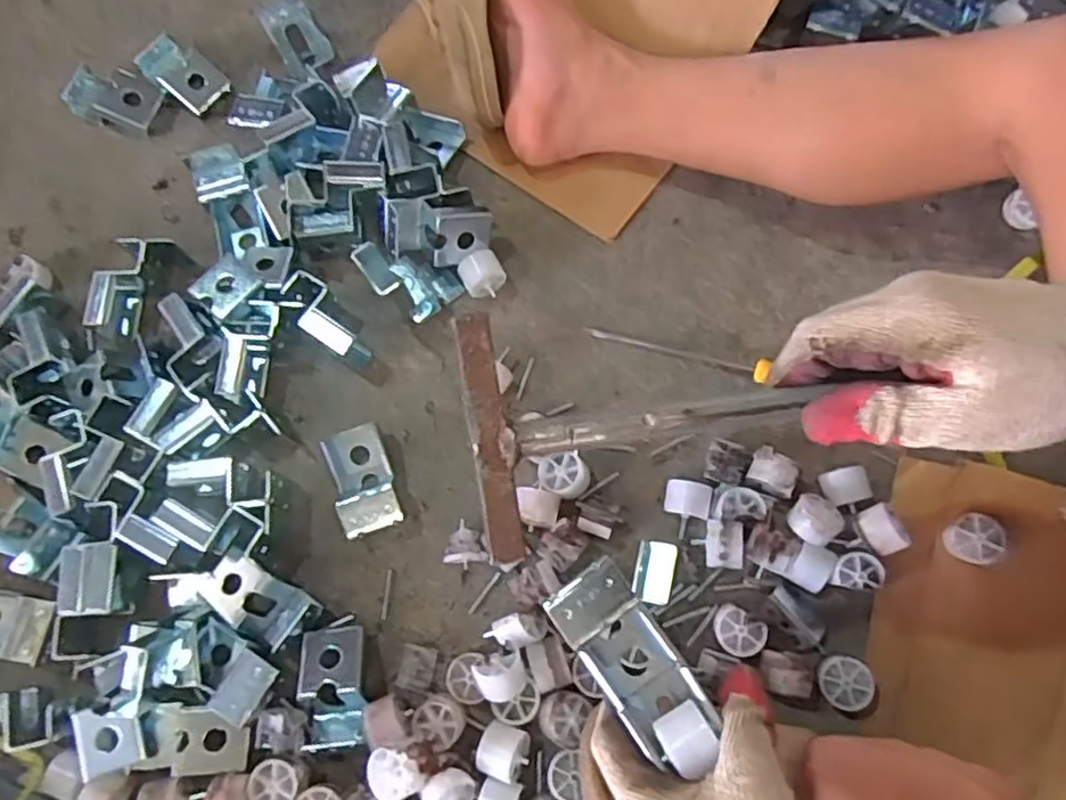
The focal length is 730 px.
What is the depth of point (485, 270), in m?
0.60
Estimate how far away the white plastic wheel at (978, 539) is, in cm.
51.9
